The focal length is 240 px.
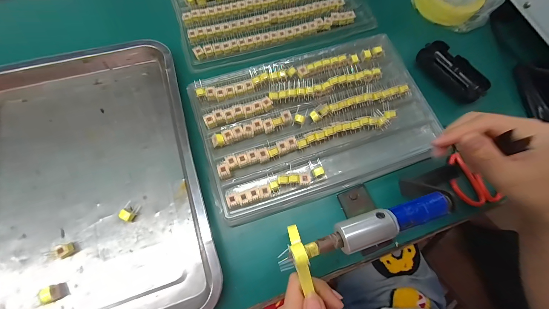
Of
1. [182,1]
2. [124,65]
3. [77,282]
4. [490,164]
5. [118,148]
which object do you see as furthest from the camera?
[182,1]

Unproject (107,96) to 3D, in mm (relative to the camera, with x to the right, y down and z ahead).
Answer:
(-248, -87, 353)

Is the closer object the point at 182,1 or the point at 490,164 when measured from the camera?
the point at 490,164

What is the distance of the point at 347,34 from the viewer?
1.336 ft

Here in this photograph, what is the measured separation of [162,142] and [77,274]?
183 millimetres

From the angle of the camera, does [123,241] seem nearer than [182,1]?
Yes

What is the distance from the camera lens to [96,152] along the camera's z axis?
0.325 meters

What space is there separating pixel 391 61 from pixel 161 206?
1.313 feet

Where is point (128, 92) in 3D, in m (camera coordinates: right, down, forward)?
(-0.219, -0.093, 0.357)

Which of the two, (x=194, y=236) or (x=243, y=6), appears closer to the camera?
(x=194, y=236)

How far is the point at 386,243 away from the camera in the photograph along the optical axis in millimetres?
301

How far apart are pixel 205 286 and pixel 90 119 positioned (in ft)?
0.921

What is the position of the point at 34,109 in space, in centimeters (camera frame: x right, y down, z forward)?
(-34.2, -6.4, 33.8)

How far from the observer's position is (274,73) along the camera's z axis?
34.5cm

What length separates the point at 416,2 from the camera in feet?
1.409

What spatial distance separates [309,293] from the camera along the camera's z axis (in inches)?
7.93

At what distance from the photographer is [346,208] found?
1.019 feet

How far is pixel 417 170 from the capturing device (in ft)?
1.091

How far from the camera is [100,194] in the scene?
0.308 meters

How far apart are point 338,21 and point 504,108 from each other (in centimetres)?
32.4

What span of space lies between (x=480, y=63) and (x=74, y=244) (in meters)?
0.686

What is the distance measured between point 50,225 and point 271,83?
335mm

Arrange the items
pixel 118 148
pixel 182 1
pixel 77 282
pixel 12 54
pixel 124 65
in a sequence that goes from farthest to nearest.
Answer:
1. pixel 12 54
2. pixel 182 1
3. pixel 124 65
4. pixel 118 148
5. pixel 77 282
